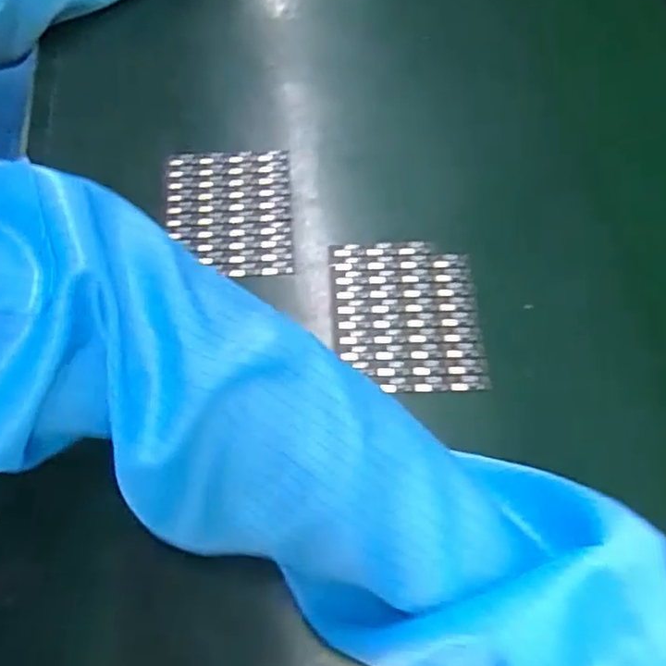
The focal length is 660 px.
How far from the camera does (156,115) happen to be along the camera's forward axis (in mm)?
519

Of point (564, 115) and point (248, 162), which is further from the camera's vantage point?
point (564, 115)

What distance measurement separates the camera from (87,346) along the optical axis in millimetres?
217

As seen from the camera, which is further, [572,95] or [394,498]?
[572,95]

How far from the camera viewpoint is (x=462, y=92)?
56.6 centimetres

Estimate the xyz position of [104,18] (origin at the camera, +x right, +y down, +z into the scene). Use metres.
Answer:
(-0.183, -0.250, 0.514)

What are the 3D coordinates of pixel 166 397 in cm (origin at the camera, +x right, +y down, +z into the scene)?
(-5.9, 2.2, 23.0)

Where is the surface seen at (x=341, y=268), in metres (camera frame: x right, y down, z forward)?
(0.005, -0.039, 0.404)

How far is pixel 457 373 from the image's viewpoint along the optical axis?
37.3 cm

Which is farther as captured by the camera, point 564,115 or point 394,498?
point 564,115

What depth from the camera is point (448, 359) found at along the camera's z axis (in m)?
0.377

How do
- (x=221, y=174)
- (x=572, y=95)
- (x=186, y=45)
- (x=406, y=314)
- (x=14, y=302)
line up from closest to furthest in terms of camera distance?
(x=14, y=302) < (x=406, y=314) < (x=221, y=174) < (x=186, y=45) < (x=572, y=95)

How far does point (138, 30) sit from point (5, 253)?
373 mm

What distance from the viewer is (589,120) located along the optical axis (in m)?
0.604

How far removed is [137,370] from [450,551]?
13.1 cm

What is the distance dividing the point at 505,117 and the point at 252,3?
238mm

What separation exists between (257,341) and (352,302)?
0.161 m

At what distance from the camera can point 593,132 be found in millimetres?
607

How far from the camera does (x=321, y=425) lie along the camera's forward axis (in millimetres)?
242

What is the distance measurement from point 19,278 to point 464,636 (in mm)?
196

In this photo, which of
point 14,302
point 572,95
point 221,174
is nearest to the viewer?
point 14,302

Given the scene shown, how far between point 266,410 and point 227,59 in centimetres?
37.3

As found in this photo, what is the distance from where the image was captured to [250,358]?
232 millimetres
